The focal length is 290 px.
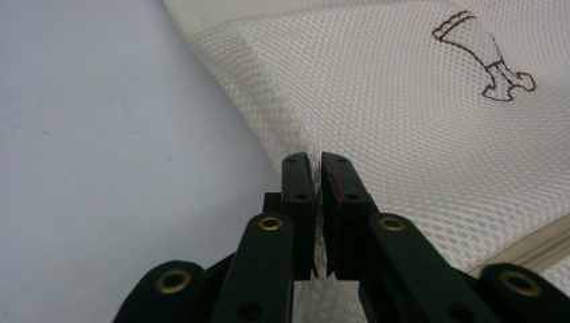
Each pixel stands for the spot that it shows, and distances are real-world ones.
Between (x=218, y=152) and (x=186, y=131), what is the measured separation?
0.087ft

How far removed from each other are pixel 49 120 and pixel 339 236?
0.653 ft

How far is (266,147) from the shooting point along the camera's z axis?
15.5cm

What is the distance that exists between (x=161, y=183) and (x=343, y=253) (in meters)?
0.12

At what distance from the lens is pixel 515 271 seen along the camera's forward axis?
0.06m

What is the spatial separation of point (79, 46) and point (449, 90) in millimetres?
272

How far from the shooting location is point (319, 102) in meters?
0.18

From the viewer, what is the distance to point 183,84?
0.20 metres

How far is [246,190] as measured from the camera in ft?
0.53

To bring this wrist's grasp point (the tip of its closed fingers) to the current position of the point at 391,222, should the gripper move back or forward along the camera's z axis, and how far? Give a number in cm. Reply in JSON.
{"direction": "back", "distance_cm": 3.8}

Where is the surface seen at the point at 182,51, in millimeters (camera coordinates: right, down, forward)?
(-76, -81, 215)

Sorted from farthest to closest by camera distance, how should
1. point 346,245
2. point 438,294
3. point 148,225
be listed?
point 148,225
point 346,245
point 438,294

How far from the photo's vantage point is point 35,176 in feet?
0.54

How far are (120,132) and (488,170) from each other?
0.22m

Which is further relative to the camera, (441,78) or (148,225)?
(441,78)

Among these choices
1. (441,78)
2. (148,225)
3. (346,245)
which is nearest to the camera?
(346,245)

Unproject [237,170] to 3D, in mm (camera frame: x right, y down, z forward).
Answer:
(-28, 5, 168)

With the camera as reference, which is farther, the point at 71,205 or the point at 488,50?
the point at 488,50

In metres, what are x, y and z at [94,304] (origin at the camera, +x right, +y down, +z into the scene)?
(-0.087, 0.065, 0.132)

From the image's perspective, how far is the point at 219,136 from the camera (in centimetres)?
17.9

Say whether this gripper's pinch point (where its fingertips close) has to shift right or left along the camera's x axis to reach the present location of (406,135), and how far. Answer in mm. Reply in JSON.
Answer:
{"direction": "right", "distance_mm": 66}

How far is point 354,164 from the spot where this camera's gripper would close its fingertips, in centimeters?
5.9

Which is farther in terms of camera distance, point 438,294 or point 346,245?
point 346,245

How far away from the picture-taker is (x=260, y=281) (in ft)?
0.18

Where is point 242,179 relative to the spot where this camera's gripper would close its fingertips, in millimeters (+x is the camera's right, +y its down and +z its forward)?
(-34, 3, 51)

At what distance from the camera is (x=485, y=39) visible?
0.22 meters

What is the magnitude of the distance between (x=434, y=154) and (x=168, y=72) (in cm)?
18.5
